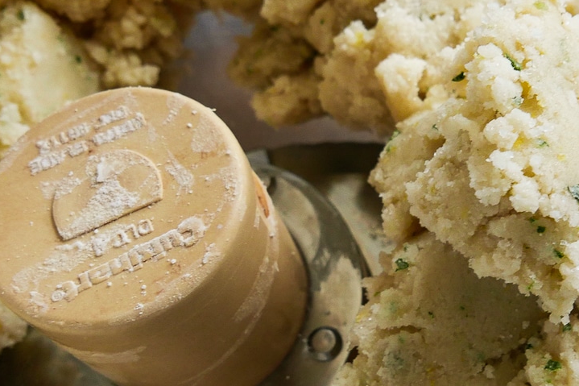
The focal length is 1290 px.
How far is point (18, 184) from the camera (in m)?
0.199
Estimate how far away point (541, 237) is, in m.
0.176
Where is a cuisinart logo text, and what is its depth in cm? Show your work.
Position in the image: (133, 258)
Endpoints: (51, 296), (204, 223)
Size in pixels = sqrt((204 - 51)^2 + (296 - 223)^2) = 170 px
Actual size ≈ 2.5 cm
Distance = focal length * actual size / size in pixels = 1290 * 2.5 / 170 = 19.0 cm
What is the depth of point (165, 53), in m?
0.244
